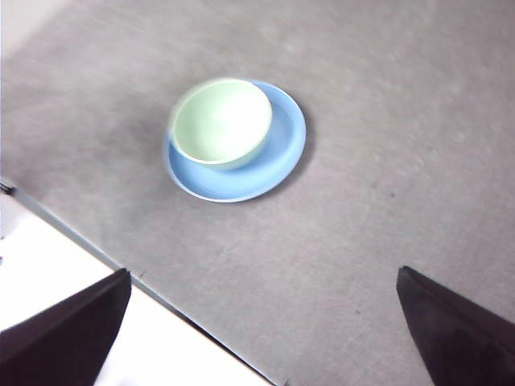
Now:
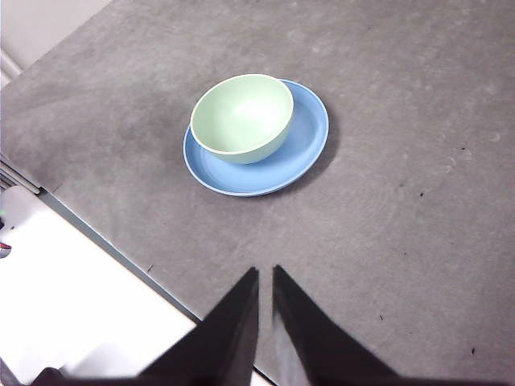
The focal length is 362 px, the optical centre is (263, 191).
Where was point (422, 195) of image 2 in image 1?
[393, 195]
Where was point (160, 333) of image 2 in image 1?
[156, 336]
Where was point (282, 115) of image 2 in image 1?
[260, 122]
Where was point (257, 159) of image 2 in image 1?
[238, 166]
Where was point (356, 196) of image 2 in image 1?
[332, 198]
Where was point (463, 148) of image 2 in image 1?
[430, 149]
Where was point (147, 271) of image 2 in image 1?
[140, 277]
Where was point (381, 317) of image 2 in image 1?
[357, 311]
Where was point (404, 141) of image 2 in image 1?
[376, 142]
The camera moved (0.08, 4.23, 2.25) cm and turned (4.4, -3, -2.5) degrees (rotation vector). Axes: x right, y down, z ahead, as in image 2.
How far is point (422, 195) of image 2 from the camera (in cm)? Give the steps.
In image 1: (393, 195)
Lens distortion: small
With the camera's turn undone = (393, 195) rotated by (-4.4, 3, 2.5) degrees = (415, 229)
Parallax in y = 229 − 195 = 34 px
Pixels from centre = 229 − 191 = 38 px
Depth = (focal length × move down − pixels from centre × move ahead) ÷ parallax = (362 × 4.23 − 38 × 2.25) ÷ 34 = (1531.26 − 85.5) ÷ 34 = 1445.76 ÷ 34 = 42.5 cm
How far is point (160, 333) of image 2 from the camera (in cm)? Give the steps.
In image 1: (156, 336)
Lens distortion: small
With the camera's turn undone = (156, 336) rotated by (-4.4, 3, 2.5) degrees = (166, 362)
Parallax in y = 362 − 333 = 29 px
Pixels from centre = 362 − 191 = 171 px
Depth = (focal length × move down − pixels from centre × move ahead) ÷ parallax = (362 × 4.23 − 171 × 2.25) ÷ 29 = (1531.26 − 384.75) ÷ 29 = 1146.51 ÷ 29 = 39.5 cm
